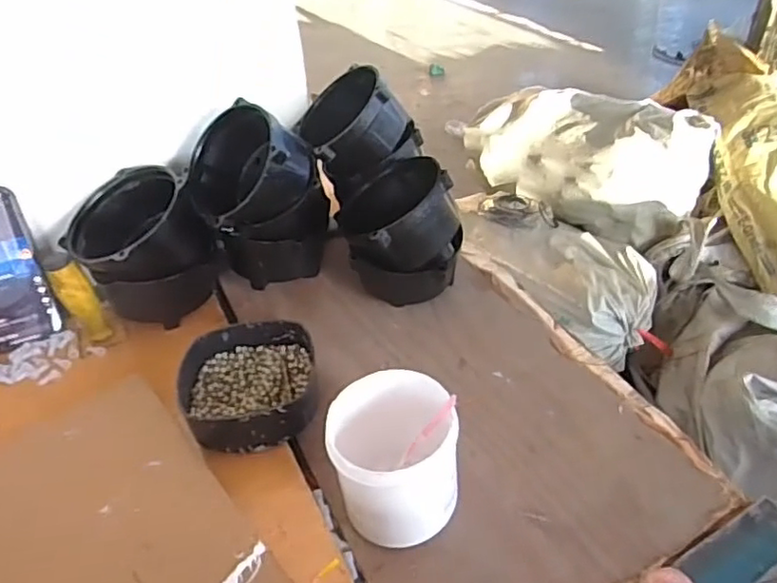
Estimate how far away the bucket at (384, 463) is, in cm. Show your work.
Edges: (392, 368), (392, 549)
Actual size ≈ 14.0 cm
Size in the image = 549 - 368 = 181 px
Focal length ≈ 610 px
Distance = focal length · actual size / size in the image = 610 · 14.0 / 181 = 47.2 cm
